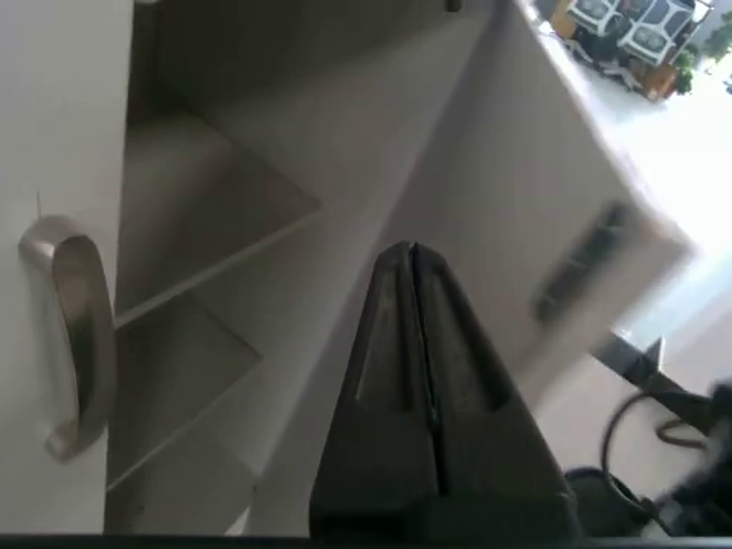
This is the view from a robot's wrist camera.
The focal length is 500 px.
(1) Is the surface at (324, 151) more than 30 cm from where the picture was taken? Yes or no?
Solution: Yes.
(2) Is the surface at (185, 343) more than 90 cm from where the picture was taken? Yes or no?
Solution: No.
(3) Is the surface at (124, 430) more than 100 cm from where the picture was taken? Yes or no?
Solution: No.
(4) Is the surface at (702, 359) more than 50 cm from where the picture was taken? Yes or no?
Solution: Yes.
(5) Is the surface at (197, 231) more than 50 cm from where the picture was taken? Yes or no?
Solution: No.
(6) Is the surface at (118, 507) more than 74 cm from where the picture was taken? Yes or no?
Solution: No.
